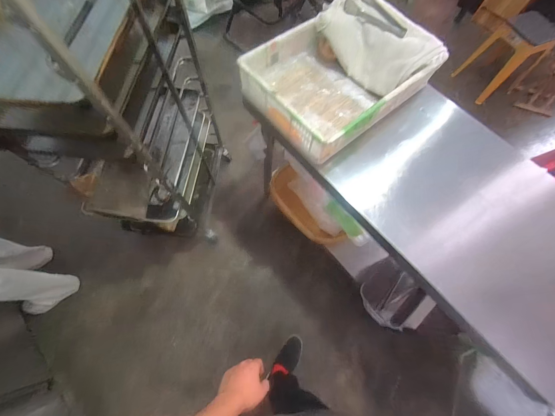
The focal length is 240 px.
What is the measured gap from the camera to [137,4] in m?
0.60

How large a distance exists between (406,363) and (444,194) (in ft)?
3.25

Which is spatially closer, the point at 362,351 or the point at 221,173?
the point at 362,351

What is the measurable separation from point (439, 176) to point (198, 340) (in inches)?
60.00

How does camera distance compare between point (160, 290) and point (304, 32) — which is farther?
point (160, 290)

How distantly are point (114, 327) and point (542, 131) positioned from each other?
332.2 cm

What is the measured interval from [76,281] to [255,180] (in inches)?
46.26

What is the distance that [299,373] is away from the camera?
122.7 cm

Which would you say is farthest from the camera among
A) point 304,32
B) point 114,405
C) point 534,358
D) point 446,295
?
point 446,295

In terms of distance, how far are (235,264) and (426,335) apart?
3.835 feet

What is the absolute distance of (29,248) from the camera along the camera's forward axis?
120.8cm

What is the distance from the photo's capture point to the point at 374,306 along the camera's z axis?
45.59 inches

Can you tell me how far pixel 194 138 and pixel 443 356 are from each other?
1725mm

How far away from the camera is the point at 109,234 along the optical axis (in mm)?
1474

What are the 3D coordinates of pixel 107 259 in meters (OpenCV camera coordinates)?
(-1.020, 0.309, 1.456)

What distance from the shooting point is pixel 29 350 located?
115.0 centimetres

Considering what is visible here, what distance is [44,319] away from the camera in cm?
121.1

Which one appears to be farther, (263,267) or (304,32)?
(263,267)

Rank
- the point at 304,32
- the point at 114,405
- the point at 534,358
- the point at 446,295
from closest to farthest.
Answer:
the point at 304,32 < the point at 534,358 < the point at 114,405 < the point at 446,295

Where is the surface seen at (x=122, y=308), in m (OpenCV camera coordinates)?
(-0.855, 0.555, 1.337)

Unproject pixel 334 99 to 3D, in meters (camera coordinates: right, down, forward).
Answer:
(0.193, -0.371, 0.828)

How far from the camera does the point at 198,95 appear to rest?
1.15m

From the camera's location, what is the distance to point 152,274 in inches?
55.42
